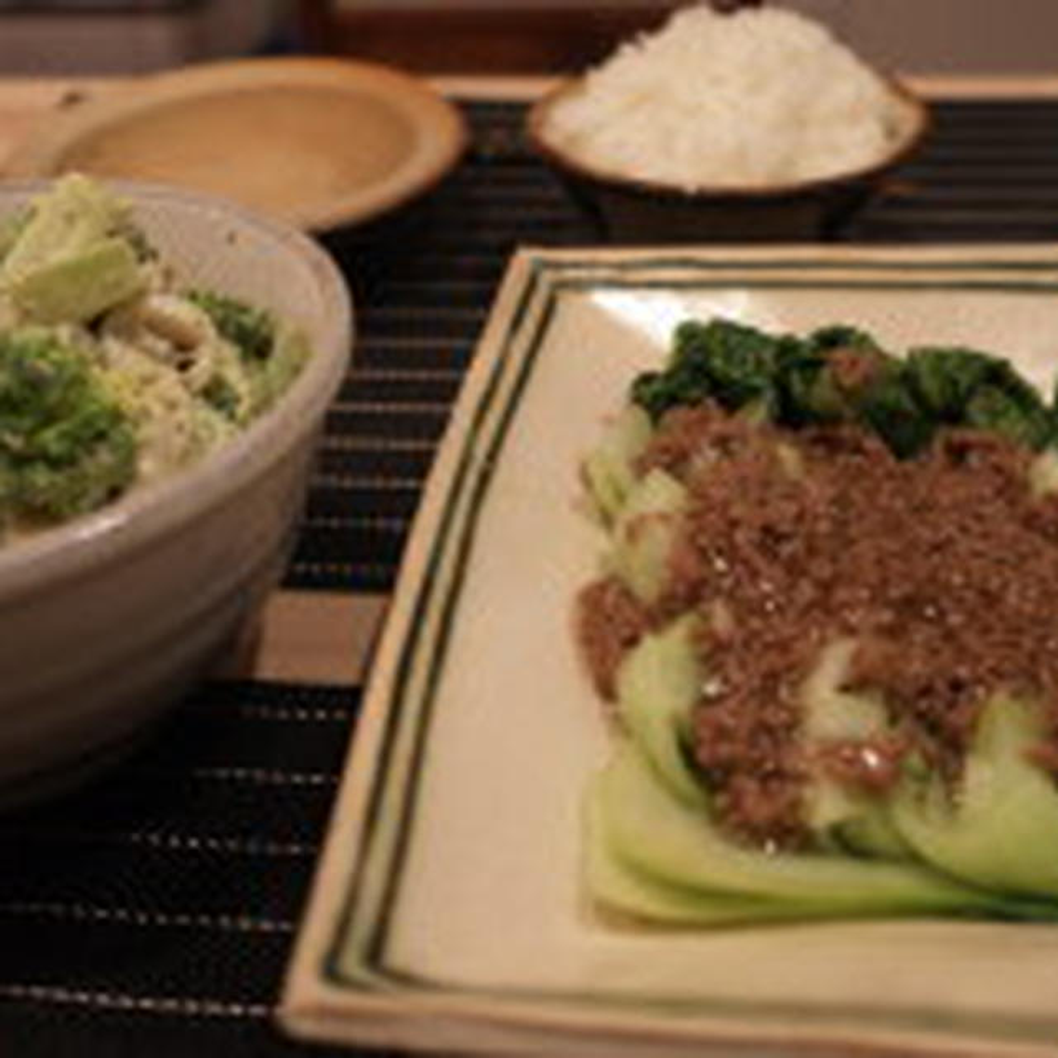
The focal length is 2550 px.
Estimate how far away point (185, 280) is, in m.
0.70
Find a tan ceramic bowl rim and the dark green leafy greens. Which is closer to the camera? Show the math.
Tan ceramic bowl rim: at (721, 190), depth ≈ 80.8 cm
Dark green leafy greens: at (847, 384), depth ≈ 69.1 cm
Comparison: 69.1 < 80.8
Closer: dark green leafy greens
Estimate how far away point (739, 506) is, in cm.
63.9
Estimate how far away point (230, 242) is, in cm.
69.3
